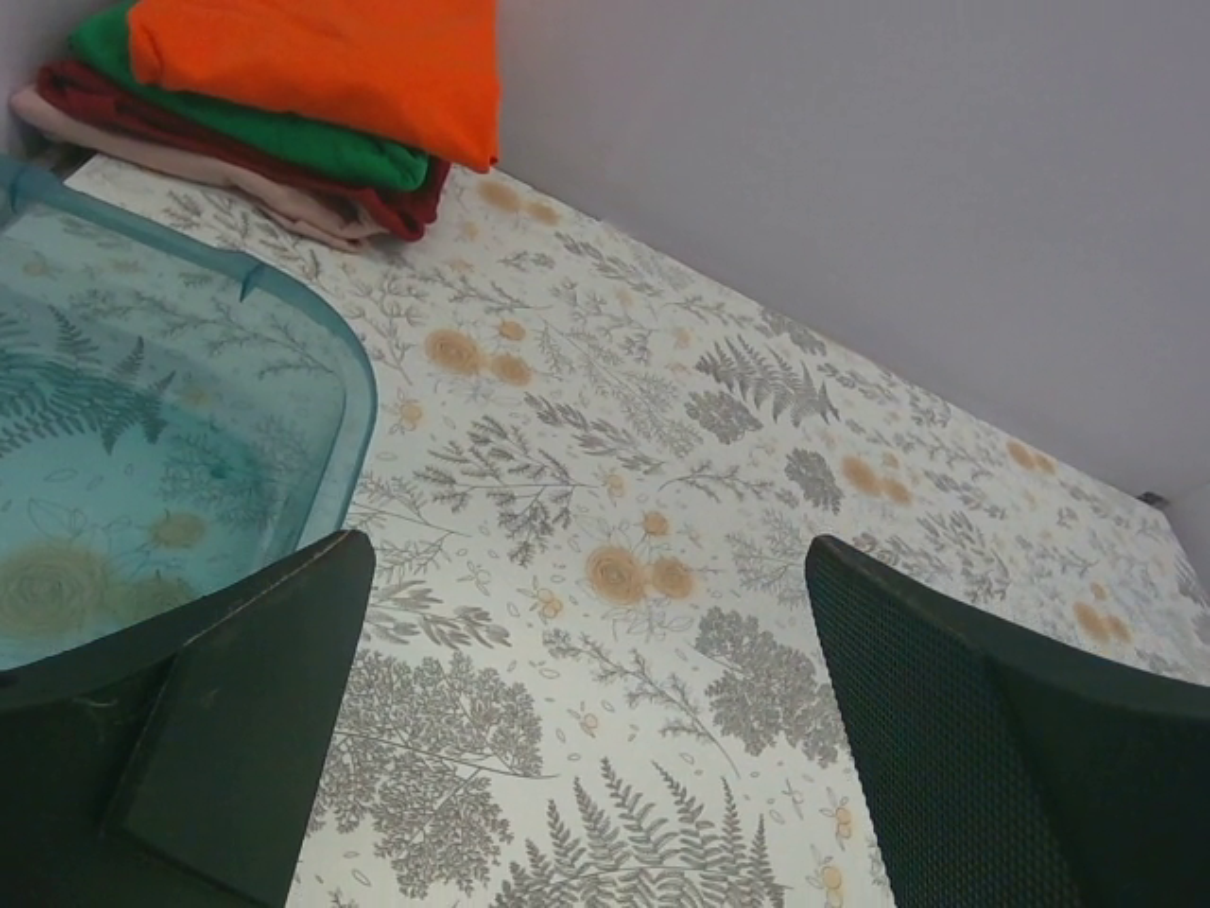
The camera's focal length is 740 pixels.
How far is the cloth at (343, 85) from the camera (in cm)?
45.2
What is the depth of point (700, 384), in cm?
59.9
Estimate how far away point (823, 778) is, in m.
0.427
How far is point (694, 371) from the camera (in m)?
0.606
